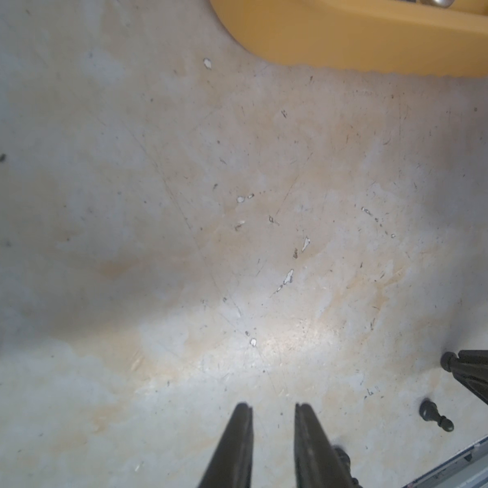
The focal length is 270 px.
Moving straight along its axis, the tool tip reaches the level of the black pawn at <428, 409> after 8.3 cm.
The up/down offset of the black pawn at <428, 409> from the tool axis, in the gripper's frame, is 11.7 cm down.
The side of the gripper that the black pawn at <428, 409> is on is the right.
